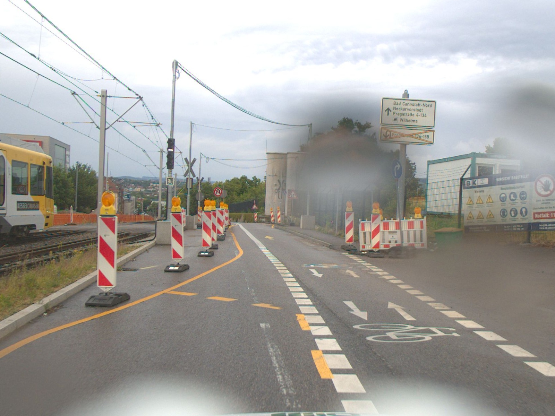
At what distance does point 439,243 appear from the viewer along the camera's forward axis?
60.0 feet

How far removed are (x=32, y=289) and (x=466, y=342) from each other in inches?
260

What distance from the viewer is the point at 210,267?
43.8ft

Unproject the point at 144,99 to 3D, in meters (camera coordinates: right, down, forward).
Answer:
(-7.36, -5.72, 31.09)

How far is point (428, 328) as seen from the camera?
6980mm

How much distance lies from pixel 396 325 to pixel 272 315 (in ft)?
5.55

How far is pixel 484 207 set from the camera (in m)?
17.6

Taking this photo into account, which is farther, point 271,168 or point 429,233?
point 271,168

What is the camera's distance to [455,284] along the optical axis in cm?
1097

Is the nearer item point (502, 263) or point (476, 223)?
point (502, 263)

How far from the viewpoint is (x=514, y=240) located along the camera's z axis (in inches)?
656

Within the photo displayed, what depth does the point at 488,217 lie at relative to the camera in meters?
17.5

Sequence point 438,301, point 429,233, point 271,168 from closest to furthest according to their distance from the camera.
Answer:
1. point 438,301
2. point 429,233
3. point 271,168

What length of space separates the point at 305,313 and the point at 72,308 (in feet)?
11.0

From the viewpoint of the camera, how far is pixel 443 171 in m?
28.9

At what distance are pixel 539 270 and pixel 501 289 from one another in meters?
2.28

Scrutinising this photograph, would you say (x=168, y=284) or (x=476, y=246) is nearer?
(x=168, y=284)

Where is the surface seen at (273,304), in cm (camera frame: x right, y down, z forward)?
(-6, 142, 867)

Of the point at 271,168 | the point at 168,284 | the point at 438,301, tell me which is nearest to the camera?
the point at 438,301

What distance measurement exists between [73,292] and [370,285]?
17.7 ft

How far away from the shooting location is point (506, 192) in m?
17.0

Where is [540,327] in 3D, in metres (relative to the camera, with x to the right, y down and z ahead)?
(3.32, 1.44, 7.01)

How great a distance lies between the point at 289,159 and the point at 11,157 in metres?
54.8
